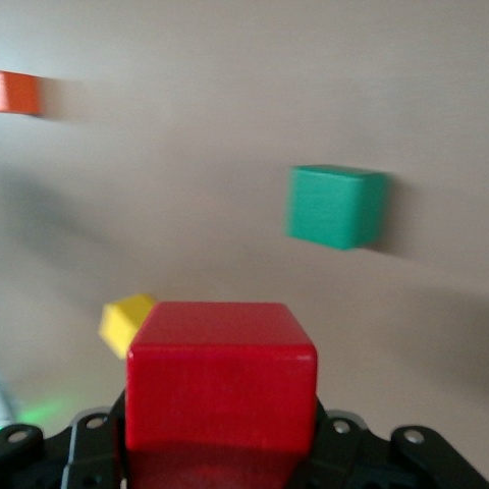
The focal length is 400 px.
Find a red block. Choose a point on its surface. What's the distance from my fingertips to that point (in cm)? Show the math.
Where the fingertips would meet: at (225, 389), depth ≈ 16.4 cm
Red block: at (222, 372), depth ≈ 10.0 cm
Forward = object depth - fingertip depth = 10.0 - 16.4 = -6.4 cm
Right of the fingertips ≈ 0.4 cm
Down from the fingertips ≈ -2.8 cm
Total distance = √(forward² + right² + down²) = √((-6.4)² + 0.4² + (-2.8)²) = 7.0 cm
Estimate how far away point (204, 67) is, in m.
0.355
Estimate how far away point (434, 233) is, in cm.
26.1
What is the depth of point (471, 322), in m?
0.256
